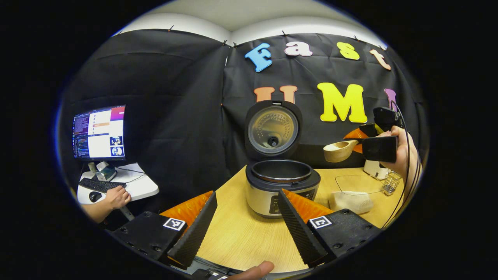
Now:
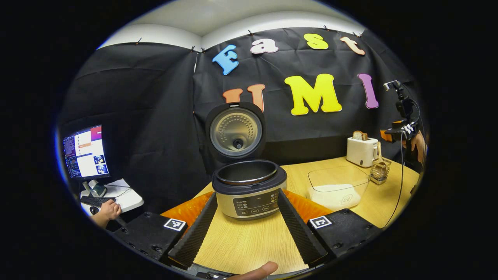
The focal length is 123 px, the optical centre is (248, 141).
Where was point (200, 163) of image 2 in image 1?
[221, 156]
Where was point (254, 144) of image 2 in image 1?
[288, 144]
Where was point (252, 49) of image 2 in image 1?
[286, 51]
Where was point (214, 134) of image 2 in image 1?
[251, 129]
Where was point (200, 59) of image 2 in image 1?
[231, 54]
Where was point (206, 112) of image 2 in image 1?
[235, 107]
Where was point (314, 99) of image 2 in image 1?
[343, 108]
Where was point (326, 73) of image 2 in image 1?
[357, 84]
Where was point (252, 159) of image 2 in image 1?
[283, 158]
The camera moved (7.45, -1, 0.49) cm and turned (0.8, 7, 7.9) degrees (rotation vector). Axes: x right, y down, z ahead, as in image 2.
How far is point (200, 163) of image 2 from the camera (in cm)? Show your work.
Same point in image 1: (221, 156)
Lens distortion: too large to triangulate
Depth by eye ≈ 92.0 cm
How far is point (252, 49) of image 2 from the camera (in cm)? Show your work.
Same point in image 1: (286, 51)
Lens distortion: too large to triangulate
Depth by eye ≈ 70.6 cm
